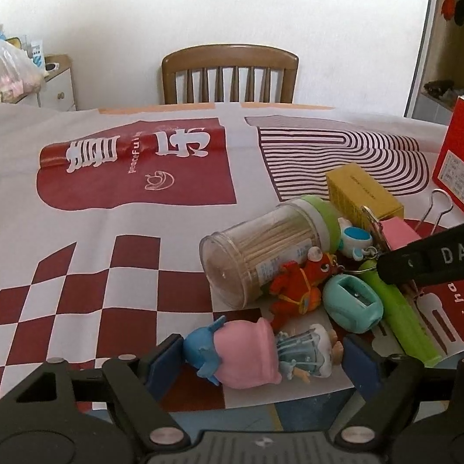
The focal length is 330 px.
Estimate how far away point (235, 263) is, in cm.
16.8
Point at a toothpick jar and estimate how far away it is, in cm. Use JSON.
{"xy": [267, 246], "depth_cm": 17.8}
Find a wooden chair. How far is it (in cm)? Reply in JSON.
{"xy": [230, 76], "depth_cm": 98.8}
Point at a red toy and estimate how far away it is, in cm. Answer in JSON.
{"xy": [301, 287], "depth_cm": 17.8}
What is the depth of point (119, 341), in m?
0.16
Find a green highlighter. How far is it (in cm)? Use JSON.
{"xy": [406, 320], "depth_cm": 17.5}
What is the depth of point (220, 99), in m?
1.03
